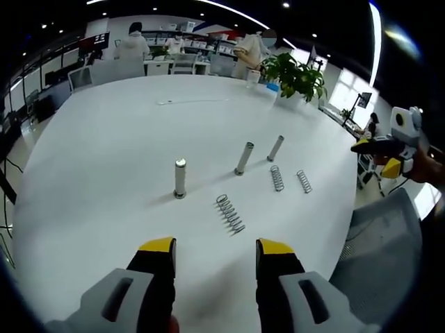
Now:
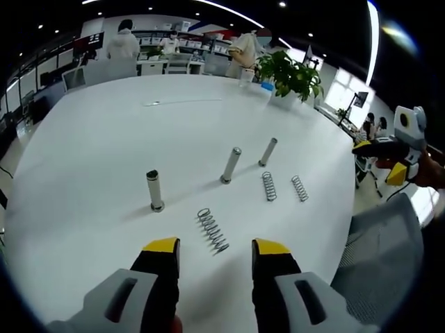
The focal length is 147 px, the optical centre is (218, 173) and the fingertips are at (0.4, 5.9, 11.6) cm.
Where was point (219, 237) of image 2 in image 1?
[236, 220]
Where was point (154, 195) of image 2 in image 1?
[178, 182]
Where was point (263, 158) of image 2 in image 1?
[271, 154]
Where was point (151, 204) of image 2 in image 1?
[175, 191]
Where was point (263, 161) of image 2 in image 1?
[271, 157]
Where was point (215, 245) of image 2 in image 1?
[232, 227]
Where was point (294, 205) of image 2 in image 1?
[299, 196]
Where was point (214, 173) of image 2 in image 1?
[227, 167]
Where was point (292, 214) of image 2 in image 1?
[297, 205]
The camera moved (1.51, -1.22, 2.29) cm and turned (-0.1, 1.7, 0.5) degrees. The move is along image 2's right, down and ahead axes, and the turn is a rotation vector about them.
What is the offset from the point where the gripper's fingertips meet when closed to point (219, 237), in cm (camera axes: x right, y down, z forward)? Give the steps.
Match in image 1: (236, 220)
Lens distortion: too large to triangulate
Depth ≈ 15.5 cm
Right of the camera ≈ 0.1 cm
Down from the camera ≈ 7.3 cm
Offset = (right, down, depth) − fingertips = (0.1, 7.3, 15.5) − (0.4, 5.9, 11.6) = (-0.3, 1.4, 3.9) cm
Between the fingers? no
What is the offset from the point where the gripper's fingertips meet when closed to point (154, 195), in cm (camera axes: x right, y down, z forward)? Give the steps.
Match in image 1: (178, 182)
Lens distortion: too large to triangulate
Depth ≈ 13.6 cm
Right of the camera ≈ -6.4 cm
Down from the camera ≈ 2.2 cm
Offset = (right, down, depth) − fingertips = (-6.4, 2.2, 13.6) − (0.4, 5.9, 11.6) = (-6.8, -3.7, 2.0) cm
Between the fingers? no
